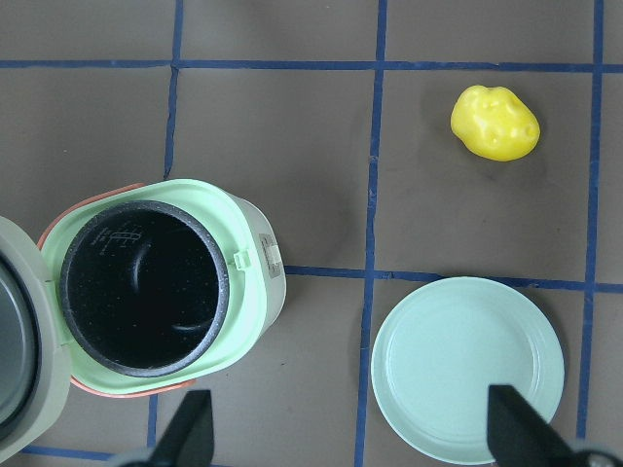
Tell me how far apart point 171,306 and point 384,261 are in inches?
9.33

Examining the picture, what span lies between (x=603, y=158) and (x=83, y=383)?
0.57 meters

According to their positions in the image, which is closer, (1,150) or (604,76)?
(604,76)

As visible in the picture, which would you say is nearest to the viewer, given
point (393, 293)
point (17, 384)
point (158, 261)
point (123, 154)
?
point (17, 384)

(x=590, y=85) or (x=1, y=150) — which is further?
(x=1, y=150)

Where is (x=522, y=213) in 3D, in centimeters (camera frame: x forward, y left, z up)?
(50.3, -23.2, 2.2)

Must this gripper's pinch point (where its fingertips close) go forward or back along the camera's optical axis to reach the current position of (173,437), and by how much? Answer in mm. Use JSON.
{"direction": "back", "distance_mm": 43}

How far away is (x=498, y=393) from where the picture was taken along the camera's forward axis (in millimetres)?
139

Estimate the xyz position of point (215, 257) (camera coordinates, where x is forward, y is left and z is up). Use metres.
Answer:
(0.357, 0.077, -0.019)

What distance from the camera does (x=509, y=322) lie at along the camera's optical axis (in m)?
0.49

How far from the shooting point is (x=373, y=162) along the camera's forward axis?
0.52m

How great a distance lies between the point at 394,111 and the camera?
51.9cm

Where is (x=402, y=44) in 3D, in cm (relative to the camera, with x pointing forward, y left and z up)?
(52.0, -10.2, 21.8)

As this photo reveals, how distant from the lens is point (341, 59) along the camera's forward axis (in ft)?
1.73

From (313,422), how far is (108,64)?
0.50 meters

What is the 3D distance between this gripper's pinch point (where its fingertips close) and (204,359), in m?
0.24

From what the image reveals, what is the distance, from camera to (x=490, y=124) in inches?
18.20

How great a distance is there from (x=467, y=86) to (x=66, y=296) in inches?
18.00

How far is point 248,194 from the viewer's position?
53.6 cm

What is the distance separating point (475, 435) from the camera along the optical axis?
1.633ft

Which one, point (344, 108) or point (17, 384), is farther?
point (344, 108)

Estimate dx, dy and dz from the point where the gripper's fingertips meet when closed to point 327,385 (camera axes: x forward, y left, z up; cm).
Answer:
(36.3, -0.4, -11.8)

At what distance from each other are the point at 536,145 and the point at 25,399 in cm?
54.3

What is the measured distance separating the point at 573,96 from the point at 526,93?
5.1 centimetres

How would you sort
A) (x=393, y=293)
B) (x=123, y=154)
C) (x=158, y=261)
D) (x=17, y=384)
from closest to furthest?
(x=17, y=384) < (x=158, y=261) < (x=393, y=293) < (x=123, y=154)

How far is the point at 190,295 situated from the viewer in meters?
0.47

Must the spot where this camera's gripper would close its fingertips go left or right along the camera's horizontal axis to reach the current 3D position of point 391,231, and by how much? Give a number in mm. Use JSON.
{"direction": "right", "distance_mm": 78}
